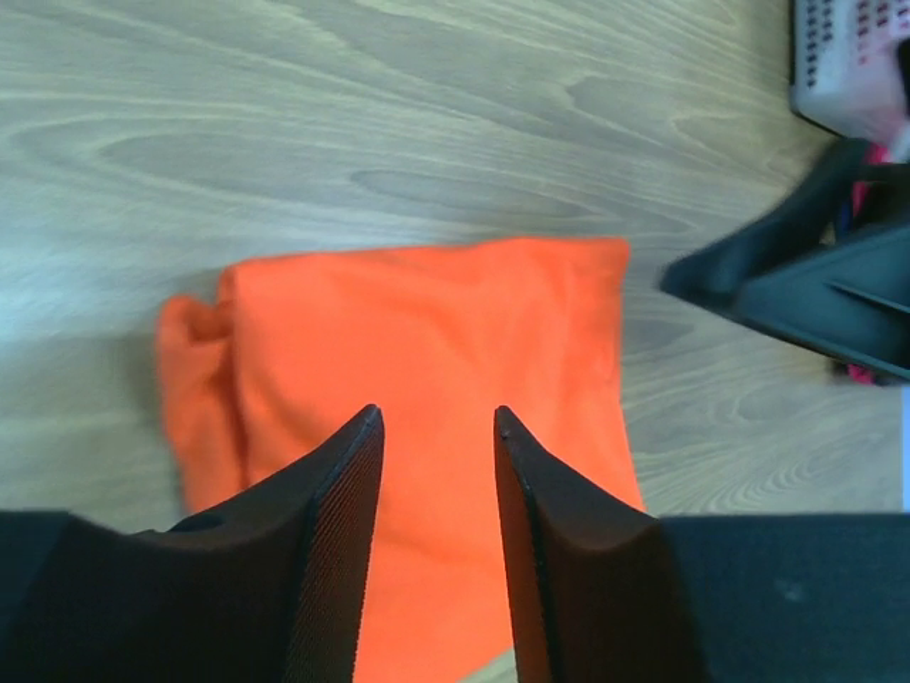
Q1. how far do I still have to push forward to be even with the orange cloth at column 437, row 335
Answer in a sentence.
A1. The orange cloth at column 437, row 335 lies ahead of the gripper tips, along the gripper axis, by 8.4 cm.

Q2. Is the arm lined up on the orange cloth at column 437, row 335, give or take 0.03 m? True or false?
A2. False

